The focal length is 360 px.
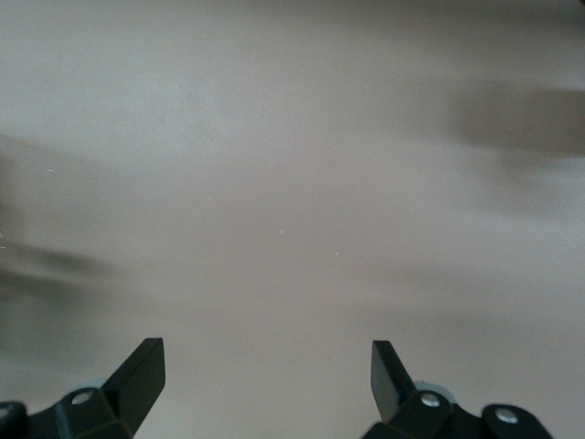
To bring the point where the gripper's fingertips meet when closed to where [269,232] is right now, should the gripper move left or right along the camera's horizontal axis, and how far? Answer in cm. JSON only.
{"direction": "left", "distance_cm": 3.2}

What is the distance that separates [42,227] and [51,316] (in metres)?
0.164

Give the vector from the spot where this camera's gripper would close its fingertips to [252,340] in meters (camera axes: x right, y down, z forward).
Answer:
(-0.063, 0.149, 0.452)

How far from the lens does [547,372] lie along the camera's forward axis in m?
0.589

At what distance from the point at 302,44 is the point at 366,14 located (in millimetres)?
107

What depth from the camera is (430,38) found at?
53.1cm

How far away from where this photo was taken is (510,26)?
1.710ft

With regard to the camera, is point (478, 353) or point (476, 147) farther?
point (478, 353)

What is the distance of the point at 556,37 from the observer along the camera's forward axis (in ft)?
1.704

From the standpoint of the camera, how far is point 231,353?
62.2 cm

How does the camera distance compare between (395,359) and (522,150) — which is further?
(522,150)

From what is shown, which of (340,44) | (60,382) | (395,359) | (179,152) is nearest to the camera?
(395,359)

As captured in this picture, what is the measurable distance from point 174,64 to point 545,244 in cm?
65.9

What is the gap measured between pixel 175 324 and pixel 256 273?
0.174 metres

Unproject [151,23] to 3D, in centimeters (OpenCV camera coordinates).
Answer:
(-22.7, -31.2, 55.4)

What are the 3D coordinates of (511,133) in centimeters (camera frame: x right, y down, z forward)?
(33.4, -13.6, 54.1)

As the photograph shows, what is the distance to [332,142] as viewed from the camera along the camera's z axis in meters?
0.561

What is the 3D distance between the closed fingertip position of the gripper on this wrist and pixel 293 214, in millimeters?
423

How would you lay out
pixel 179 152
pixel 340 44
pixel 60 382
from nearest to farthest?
pixel 340 44 → pixel 179 152 → pixel 60 382

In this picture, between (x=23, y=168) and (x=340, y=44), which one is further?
(x=23, y=168)

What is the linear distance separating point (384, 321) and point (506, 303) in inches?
7.95

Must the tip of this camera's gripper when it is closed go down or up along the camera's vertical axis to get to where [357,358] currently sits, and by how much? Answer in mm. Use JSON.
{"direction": "down", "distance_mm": 176}

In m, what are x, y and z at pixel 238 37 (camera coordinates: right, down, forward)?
(-0.089, -0.285, 0.549)

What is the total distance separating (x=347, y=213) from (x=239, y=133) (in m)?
0.217

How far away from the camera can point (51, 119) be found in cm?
58.5

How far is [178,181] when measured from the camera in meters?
0.586

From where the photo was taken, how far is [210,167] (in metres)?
0.579
